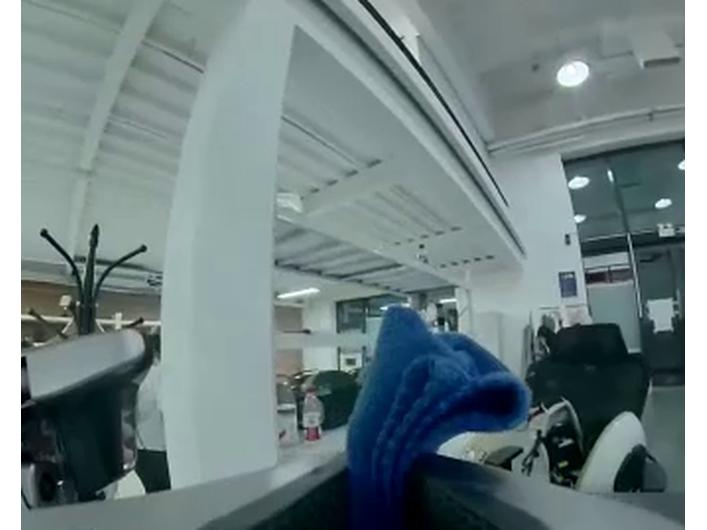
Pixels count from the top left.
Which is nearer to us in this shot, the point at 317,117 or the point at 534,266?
the point at 317,117
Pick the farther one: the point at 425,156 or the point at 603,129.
the point at 603,129
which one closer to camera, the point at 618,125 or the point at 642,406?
the point at 642,406
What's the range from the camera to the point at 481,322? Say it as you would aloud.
five hundred five centimetres
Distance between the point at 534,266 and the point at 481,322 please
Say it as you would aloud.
one hundred forty-one centimetres
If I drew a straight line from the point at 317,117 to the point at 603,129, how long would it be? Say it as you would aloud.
five hundred forty-seven centimetres
